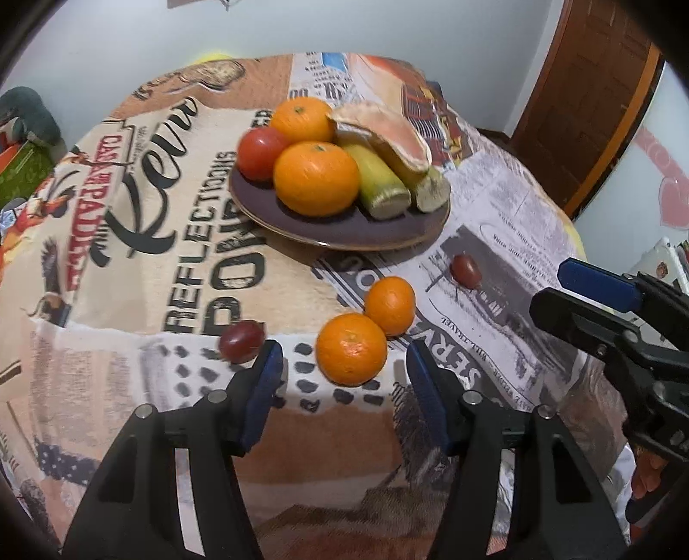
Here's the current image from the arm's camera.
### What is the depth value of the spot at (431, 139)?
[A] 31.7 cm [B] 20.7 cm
[A]

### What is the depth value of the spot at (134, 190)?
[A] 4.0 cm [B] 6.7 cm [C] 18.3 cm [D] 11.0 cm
[C]

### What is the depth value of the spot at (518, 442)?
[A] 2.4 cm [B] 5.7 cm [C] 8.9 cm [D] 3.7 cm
[B]

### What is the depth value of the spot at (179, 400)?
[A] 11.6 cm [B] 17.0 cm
[A]

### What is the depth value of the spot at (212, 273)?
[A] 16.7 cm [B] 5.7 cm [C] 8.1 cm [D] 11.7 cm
[A]

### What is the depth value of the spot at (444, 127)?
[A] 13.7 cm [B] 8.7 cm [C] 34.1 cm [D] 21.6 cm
[C]

